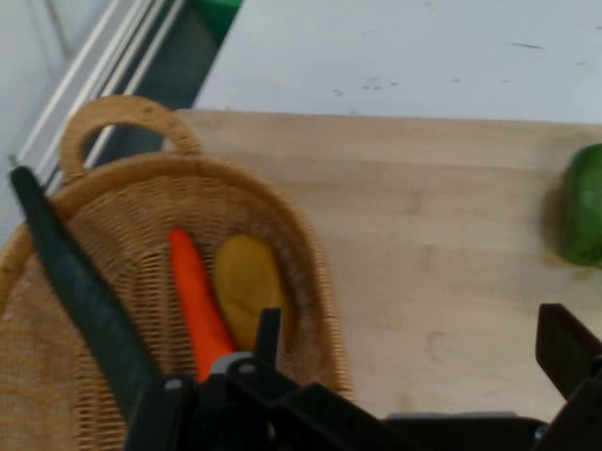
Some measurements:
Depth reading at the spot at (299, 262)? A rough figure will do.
41cm.
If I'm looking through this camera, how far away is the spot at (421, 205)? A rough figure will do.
47cm.
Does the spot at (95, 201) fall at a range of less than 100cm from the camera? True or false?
True.
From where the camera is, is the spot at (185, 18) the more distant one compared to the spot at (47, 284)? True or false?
True.
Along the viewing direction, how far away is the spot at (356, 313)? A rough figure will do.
44cm.
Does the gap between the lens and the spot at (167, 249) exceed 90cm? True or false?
False.
